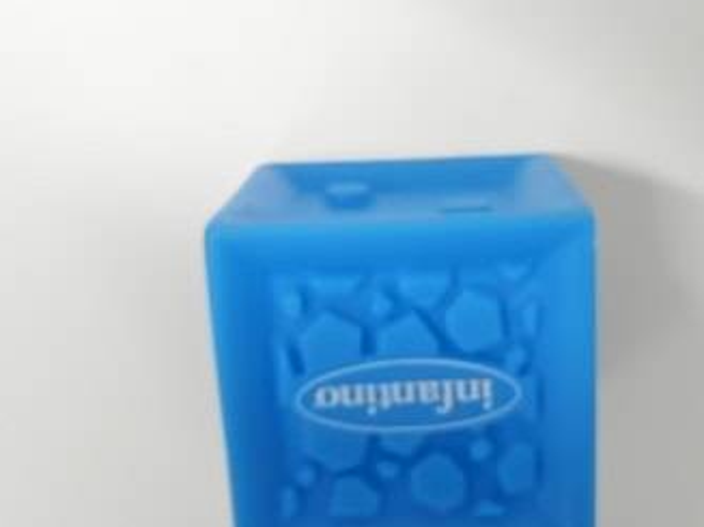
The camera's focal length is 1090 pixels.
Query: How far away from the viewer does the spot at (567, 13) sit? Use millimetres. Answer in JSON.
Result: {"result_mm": 191}
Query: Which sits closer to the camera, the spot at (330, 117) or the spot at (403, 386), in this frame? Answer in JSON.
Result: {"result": "spot at (403, 386)"}
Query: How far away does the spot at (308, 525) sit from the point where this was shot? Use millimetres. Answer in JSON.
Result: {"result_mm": 160}
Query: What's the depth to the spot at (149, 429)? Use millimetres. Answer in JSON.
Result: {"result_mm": 214}
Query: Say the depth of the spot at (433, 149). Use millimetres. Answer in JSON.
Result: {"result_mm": 198}
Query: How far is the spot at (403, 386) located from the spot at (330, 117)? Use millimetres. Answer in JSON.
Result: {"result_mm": 62}
